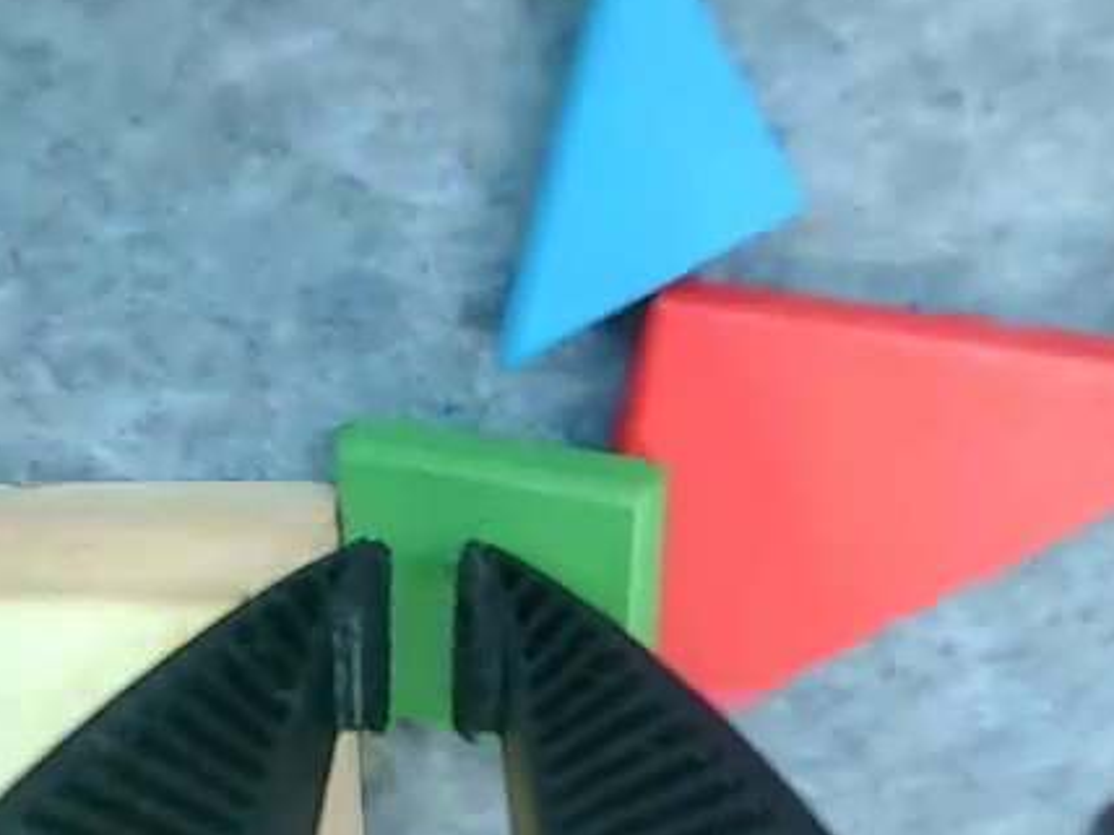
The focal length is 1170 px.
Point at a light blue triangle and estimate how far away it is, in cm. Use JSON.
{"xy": [646, 152], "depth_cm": 10.8}
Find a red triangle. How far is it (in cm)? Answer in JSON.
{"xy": [881, 474], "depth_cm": 12.1}
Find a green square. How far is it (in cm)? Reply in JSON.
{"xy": [503, 516], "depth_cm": 12.3}
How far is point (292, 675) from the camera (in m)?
0.101
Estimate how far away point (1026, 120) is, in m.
0.115
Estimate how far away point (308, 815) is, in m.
0.100
